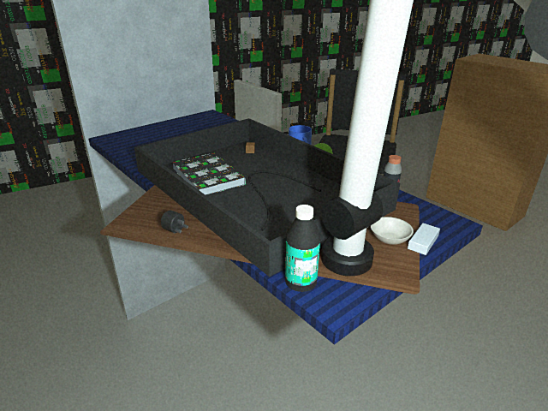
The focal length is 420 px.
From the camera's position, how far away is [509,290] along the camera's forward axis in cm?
203.8

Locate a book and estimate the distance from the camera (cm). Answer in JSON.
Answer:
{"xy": [209, 173], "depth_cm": 114.3}

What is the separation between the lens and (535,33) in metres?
0.407

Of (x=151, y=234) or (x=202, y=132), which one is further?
(x=202, y=132)

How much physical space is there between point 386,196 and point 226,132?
592 mm

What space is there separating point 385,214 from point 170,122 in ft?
3.034

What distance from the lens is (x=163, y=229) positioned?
3.107 ft

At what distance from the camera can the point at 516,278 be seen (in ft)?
6.941

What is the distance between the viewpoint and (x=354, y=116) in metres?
0.680

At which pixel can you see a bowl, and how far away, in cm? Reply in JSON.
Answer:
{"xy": [391, 230], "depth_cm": 94.0}

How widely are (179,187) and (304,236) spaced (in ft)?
1.369

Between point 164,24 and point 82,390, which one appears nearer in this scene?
point 164,24

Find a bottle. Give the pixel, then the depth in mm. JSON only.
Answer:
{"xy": [302, 251], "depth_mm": 726}

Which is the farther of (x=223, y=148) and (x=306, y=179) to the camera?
(x=223, y=148)

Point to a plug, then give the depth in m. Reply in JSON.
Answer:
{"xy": [173, 222], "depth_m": 0.913}

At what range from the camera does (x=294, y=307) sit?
760 mm

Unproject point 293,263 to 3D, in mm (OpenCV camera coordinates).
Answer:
(34, 103, 747)

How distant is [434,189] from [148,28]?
2063 mm

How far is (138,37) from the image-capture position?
4.609ft

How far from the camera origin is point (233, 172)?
1.148m

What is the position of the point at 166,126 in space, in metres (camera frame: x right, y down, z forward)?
(-0.395, -0.291, 1.536)
